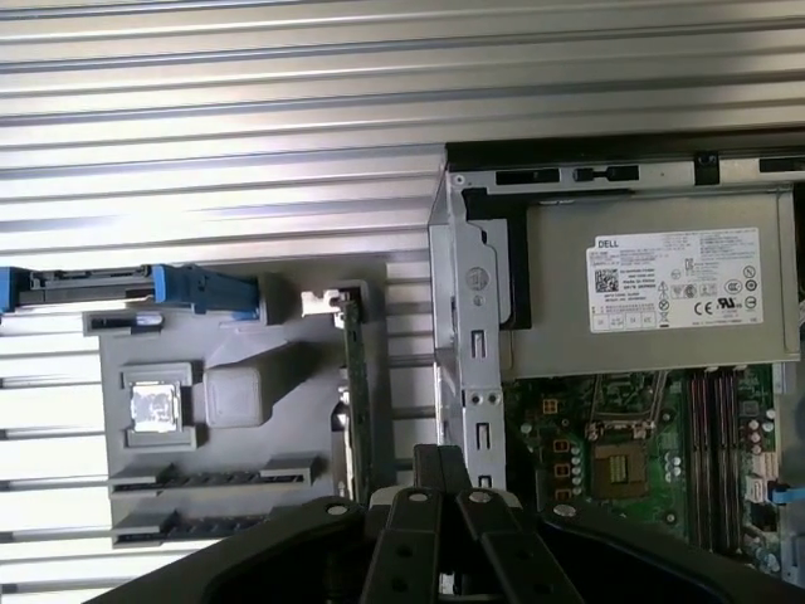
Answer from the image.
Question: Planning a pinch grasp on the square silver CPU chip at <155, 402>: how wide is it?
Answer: 3.6 centimetres

